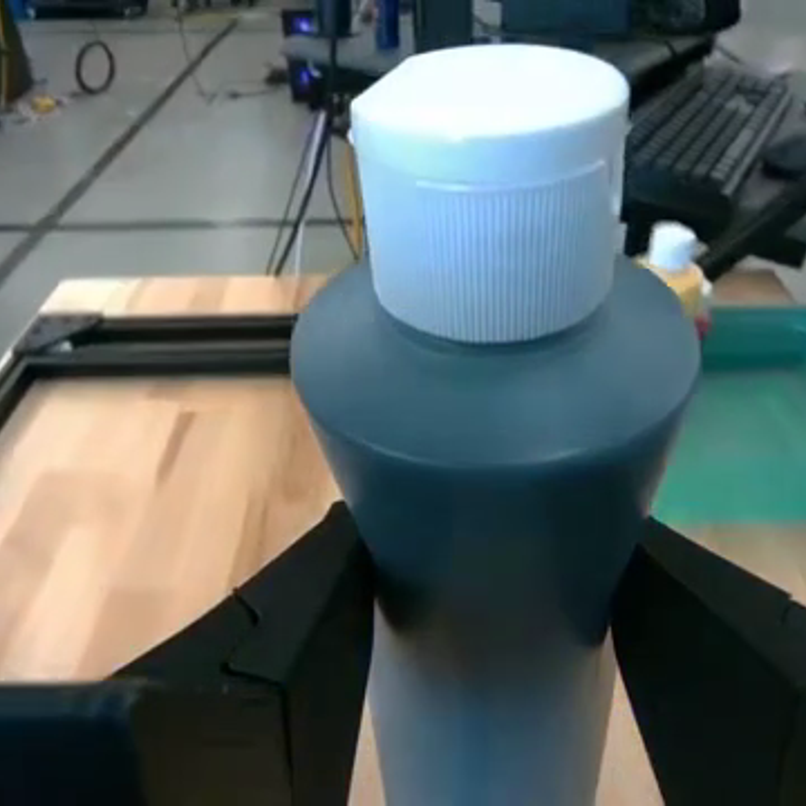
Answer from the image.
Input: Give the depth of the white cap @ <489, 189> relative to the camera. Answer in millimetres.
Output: 62 millimetres or so.
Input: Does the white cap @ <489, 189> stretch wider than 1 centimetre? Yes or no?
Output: Yes
